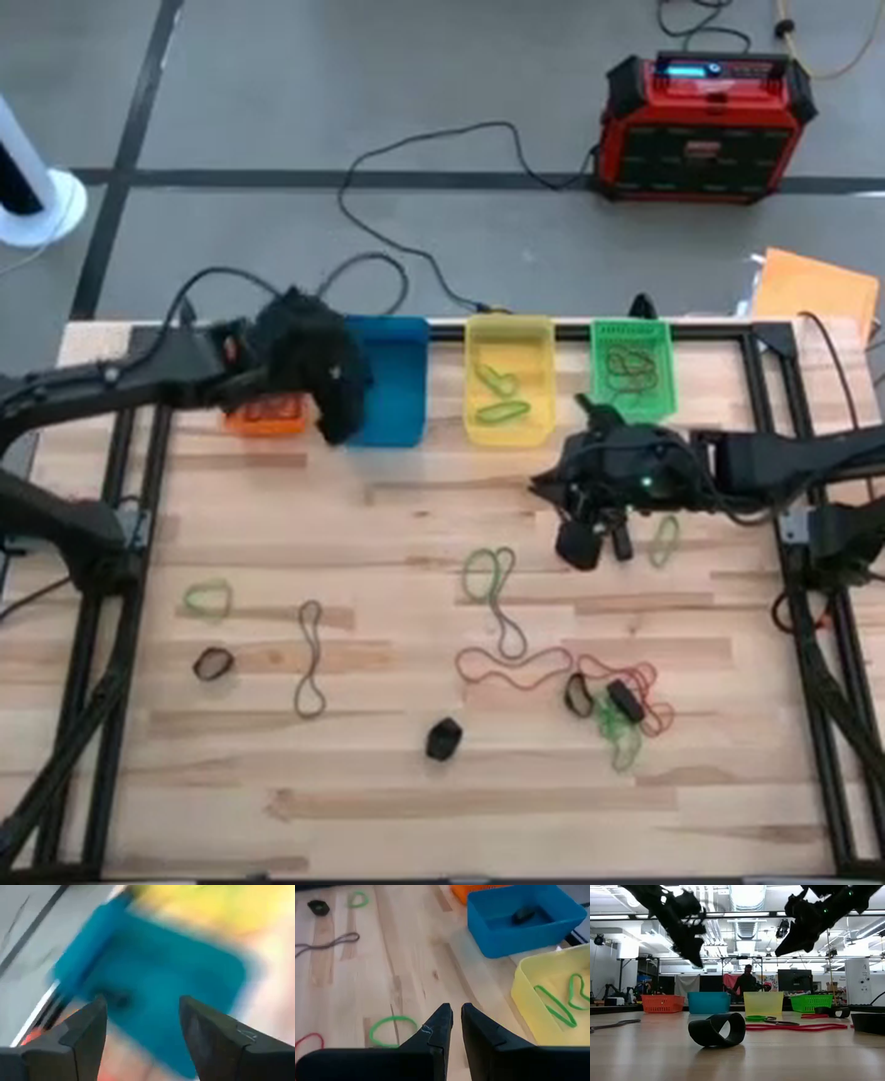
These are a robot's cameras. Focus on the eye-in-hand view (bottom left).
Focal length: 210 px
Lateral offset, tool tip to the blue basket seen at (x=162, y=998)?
3.6 centimeters right
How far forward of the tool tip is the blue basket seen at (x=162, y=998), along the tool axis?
approximately 13.4 centimeters
